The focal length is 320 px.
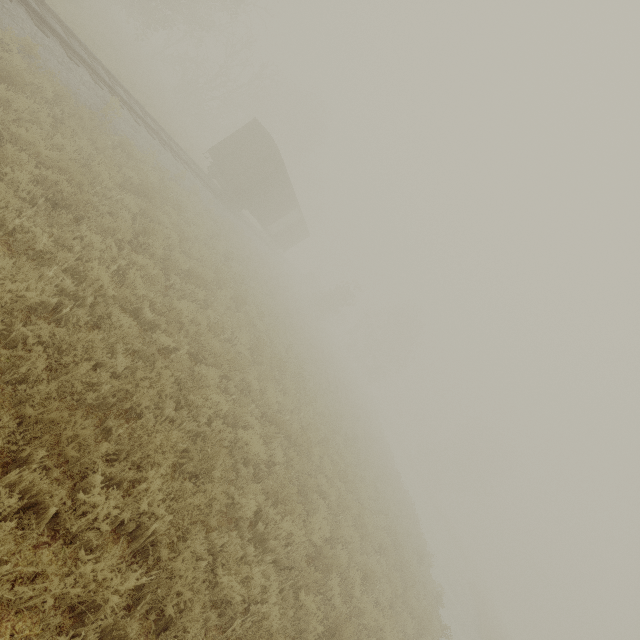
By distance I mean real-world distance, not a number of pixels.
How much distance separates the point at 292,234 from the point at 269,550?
3126 cm

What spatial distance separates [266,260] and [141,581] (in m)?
26.3

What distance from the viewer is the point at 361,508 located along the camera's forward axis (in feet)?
36.0

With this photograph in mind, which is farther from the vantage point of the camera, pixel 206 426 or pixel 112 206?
pixel 112 206

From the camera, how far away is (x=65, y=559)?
3098 mm

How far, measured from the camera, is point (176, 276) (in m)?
8.61

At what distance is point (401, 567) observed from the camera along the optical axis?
1220 centimetres

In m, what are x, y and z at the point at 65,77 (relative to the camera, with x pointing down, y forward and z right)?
(-6.67, 8.80, -7.00)

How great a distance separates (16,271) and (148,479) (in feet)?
10.2

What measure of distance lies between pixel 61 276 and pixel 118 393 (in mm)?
2085

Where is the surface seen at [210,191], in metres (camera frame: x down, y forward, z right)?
(-7.84, 19.53, -6.68)

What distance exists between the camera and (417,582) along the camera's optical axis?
1309 centimetres

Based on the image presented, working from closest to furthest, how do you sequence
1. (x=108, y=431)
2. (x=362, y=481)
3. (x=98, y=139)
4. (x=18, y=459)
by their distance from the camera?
(x=18, y=459), (x=108, y=431), (x=98, y=139), (x=362, y=481)

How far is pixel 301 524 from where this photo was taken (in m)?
6.94

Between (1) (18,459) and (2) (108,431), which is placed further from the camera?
(2) (108,431)

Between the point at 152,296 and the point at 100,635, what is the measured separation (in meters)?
5.26

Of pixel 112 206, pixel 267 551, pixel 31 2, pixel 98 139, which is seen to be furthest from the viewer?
pixel 31 2

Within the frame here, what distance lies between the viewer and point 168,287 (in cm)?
854

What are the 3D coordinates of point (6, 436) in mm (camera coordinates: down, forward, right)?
(1118, 3072, -3010)

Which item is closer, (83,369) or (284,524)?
(83,369)

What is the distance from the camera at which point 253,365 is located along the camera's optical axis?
1103 centimetres
